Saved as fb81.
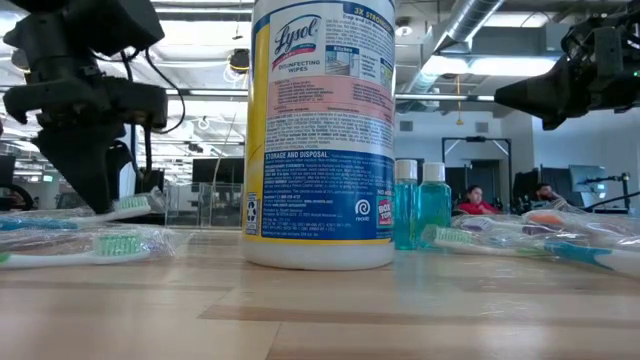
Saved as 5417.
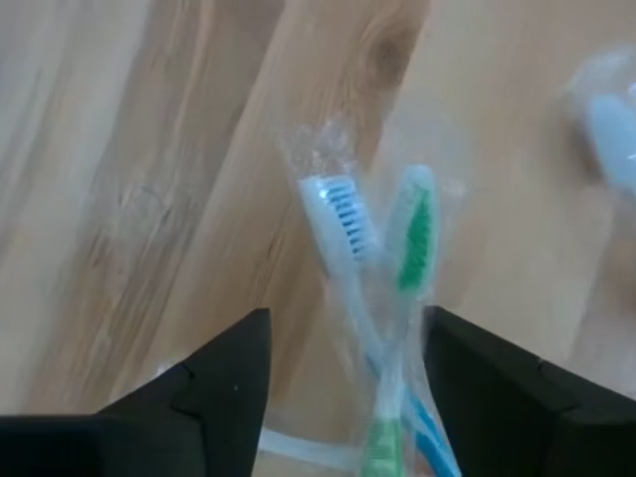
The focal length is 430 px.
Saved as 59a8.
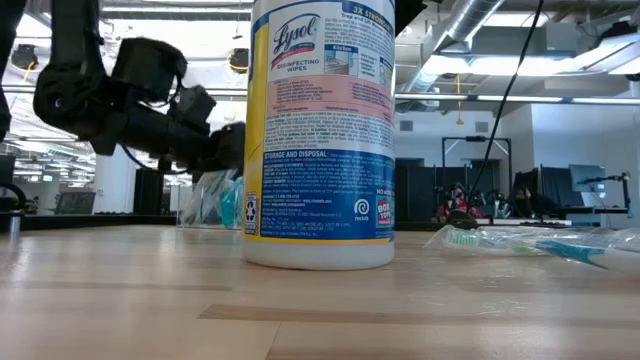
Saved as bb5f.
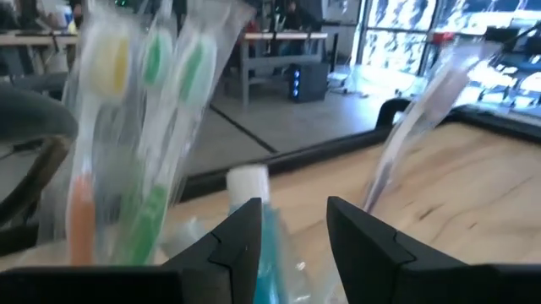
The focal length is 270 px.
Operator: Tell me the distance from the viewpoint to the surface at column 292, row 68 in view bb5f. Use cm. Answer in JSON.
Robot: {"answer_cm": 365.8}
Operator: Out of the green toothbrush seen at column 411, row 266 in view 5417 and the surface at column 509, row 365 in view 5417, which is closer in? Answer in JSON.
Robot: {"answer": "surface at column 509, row 365 in view 5417"}
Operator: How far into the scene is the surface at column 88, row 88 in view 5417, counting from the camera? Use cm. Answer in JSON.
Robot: {"answer_cm": 12.9}
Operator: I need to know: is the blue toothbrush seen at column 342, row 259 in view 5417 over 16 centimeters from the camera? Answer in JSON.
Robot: {"answer": false}
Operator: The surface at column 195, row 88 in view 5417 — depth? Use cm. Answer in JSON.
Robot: {"answer_cm": 13.4}
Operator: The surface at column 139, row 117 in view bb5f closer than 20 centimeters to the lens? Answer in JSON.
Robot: {"answer": true}
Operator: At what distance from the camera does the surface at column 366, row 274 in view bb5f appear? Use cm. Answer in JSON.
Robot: {"answer_cm": 7.3}
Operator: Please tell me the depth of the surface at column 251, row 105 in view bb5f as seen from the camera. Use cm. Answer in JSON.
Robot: {"answer_cm": 361.9}
